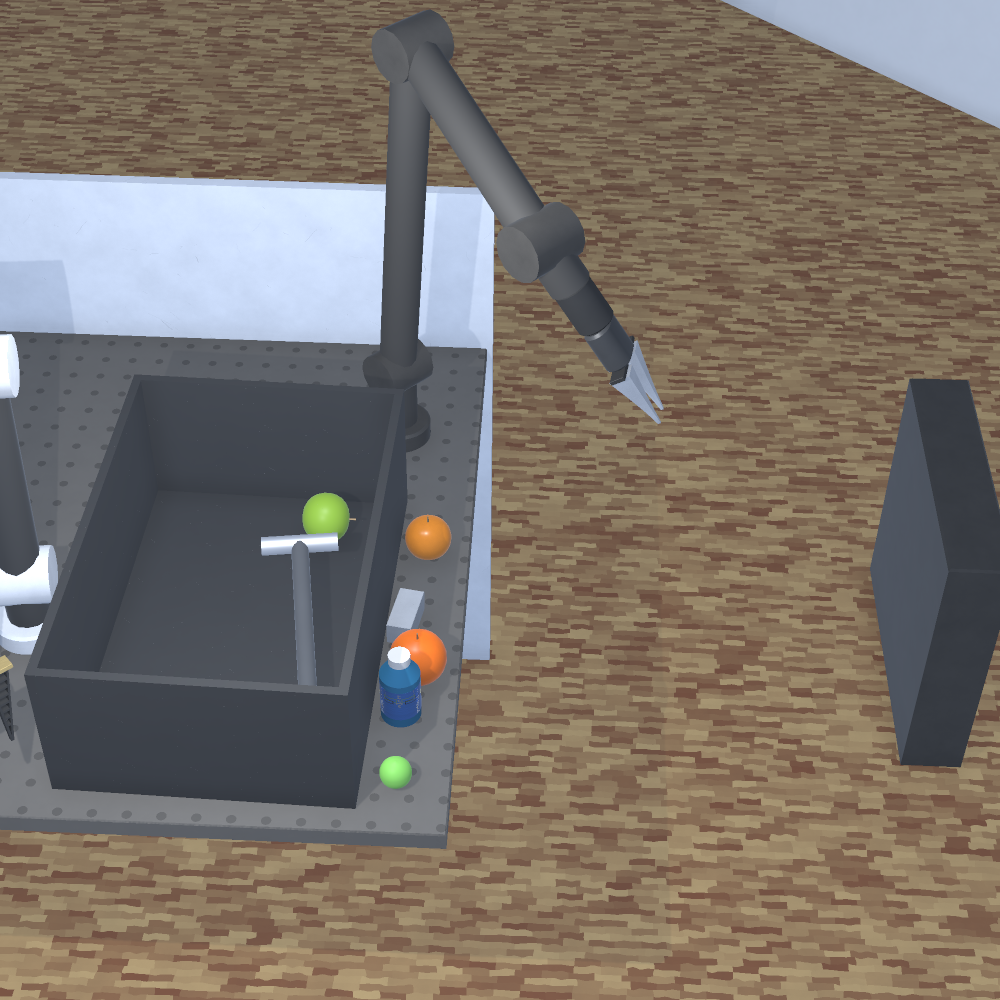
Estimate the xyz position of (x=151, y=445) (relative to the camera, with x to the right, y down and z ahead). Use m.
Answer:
(-0.529, -0.083, 2.713)

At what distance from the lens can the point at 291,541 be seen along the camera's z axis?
2.570 metres

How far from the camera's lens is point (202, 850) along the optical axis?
10.582ft

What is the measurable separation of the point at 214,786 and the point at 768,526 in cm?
186.1

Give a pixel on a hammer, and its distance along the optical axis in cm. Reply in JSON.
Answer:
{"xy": [302, 591], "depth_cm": 250.2}

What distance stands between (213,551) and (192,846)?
2.602ft

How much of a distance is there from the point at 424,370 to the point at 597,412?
142.4 centimetres

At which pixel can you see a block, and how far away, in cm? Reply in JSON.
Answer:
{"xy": [405, 613], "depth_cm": 253.7}

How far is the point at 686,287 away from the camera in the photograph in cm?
454.2

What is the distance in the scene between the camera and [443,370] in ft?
9.878

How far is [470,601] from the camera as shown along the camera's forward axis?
347.0 centimetres

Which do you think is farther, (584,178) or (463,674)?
(584,178)

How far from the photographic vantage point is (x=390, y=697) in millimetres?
2389

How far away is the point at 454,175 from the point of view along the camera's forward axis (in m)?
4.925

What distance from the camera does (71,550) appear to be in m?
2.359

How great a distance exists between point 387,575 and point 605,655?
113.2 centimetres

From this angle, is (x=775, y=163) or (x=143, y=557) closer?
(x=143, y=557)

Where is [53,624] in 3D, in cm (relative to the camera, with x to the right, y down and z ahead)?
(-56.5, 15.8, 226.2)

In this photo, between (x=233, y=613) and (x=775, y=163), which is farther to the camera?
(x=775, y=163)
